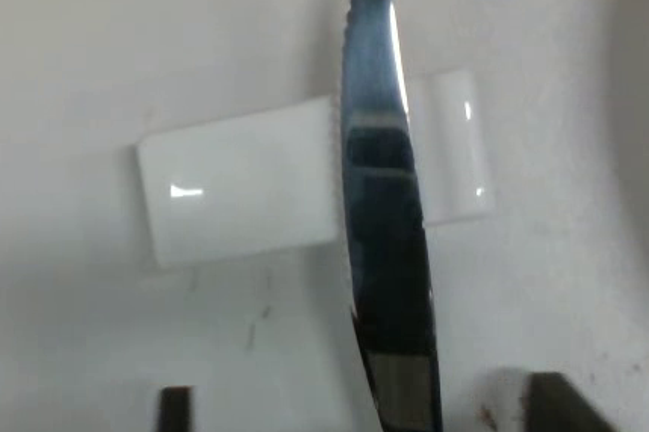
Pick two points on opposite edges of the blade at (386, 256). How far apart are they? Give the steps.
Physical span ≈ 1.6 cm
Edges: (349, 260), (427, 252)
Span in the image = sqrt((427 - 349)^2 + (260 - 252)^2) = 78 px
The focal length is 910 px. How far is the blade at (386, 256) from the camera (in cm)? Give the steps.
Distance from the camera = focal length * physical span / span in the image = 910 * 1.6 / 78 = 18.7 cm
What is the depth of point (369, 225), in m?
0.194
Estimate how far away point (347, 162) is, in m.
0.193
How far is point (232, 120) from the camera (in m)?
0.199
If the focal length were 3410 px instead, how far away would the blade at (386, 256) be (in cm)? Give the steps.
Distance from the camera = focal length * physical span / span in the image = 3410 * 1.6 / 78 = 69.9 cm
